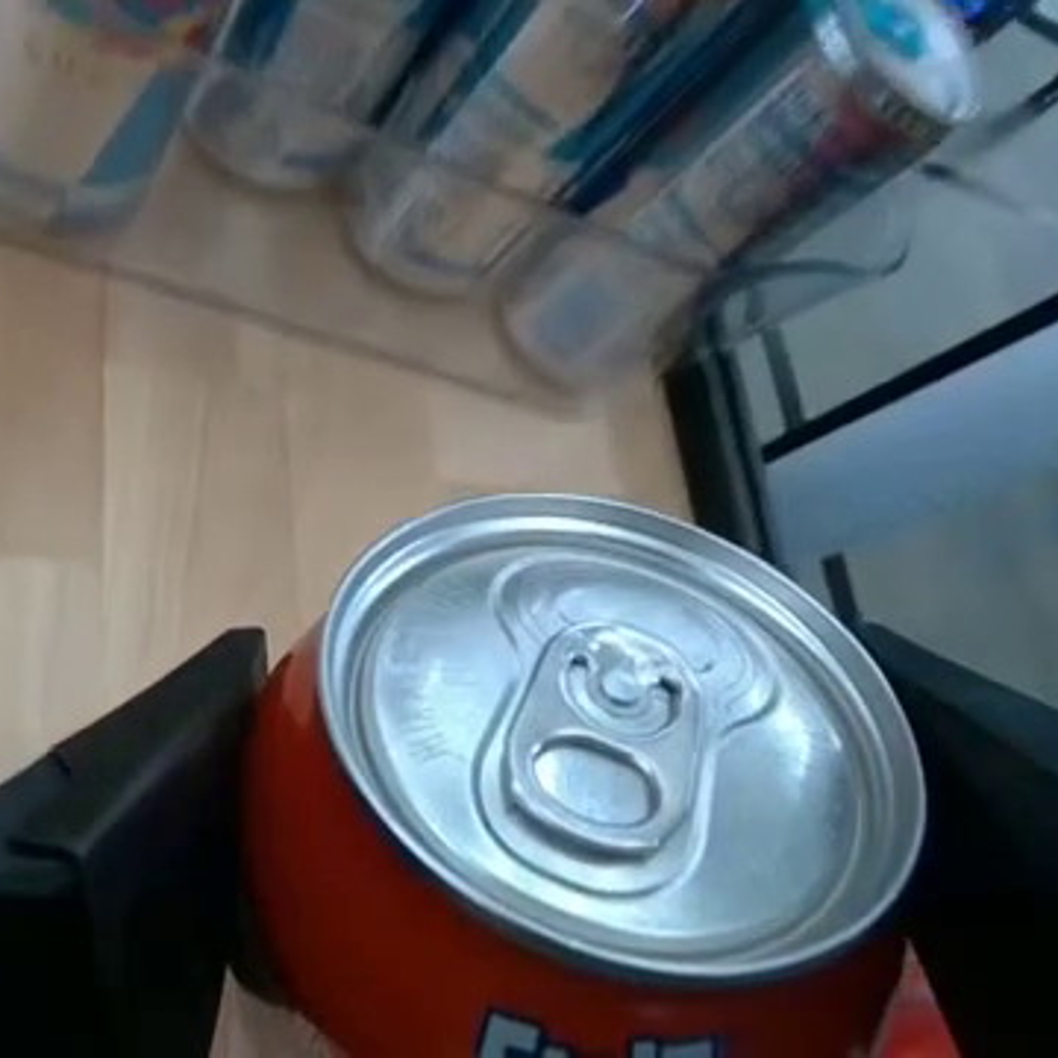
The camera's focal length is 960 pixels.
Operator: Does a 100 millimetres opening suffice to grasp the silver can @ x=624, y=745 across its width?
A. No B. Yes
Robot: B
Operator: how far away is the silver can @ x=624, y=745 from the camera in this shot
A. 79 millimetres B. 153 millimetres
Robot: A
